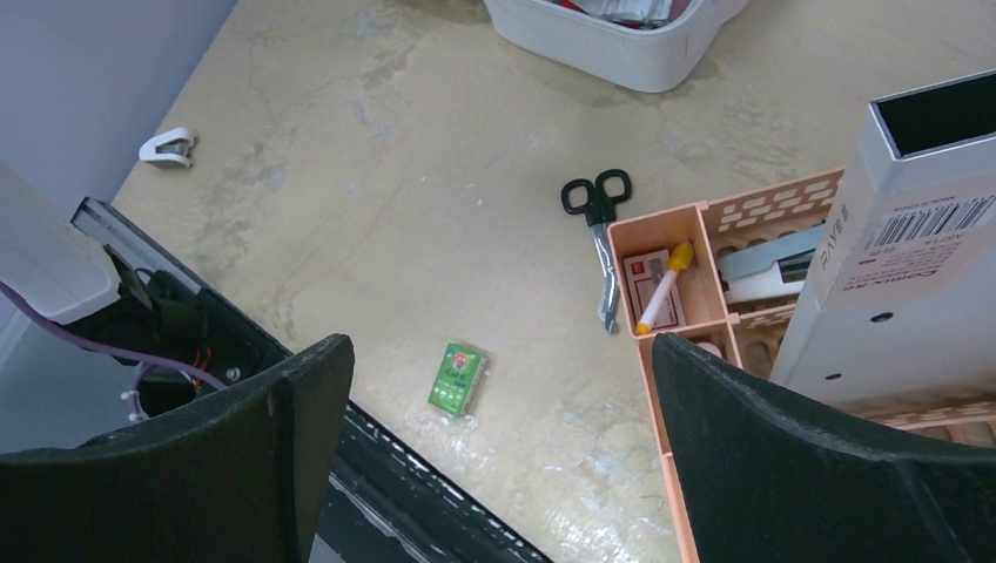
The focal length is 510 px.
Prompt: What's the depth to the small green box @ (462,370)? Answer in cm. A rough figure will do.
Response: 45 cm

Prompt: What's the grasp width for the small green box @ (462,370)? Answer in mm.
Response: 38 mm

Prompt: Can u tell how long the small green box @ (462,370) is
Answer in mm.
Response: 58 mm

